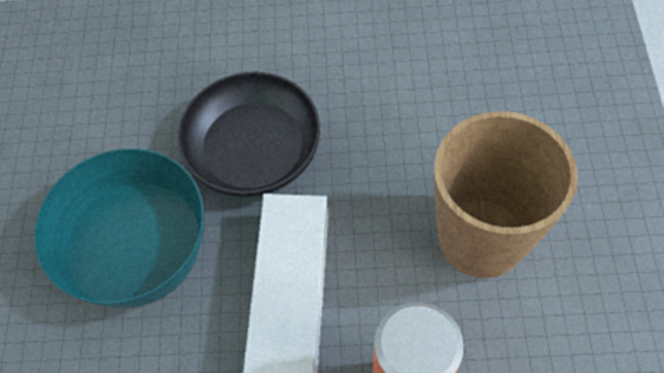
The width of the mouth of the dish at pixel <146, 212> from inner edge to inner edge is 5 in.
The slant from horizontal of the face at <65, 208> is 74 deg.
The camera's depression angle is 62 deg.
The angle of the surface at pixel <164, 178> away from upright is 17 deg.
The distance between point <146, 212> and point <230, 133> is 4 in.
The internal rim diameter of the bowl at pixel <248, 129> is 5 in.
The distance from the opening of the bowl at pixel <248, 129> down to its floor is 1 in.
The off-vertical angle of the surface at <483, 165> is 7 deg.
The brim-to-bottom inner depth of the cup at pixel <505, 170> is 4 in.
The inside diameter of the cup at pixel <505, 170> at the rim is 3 in.
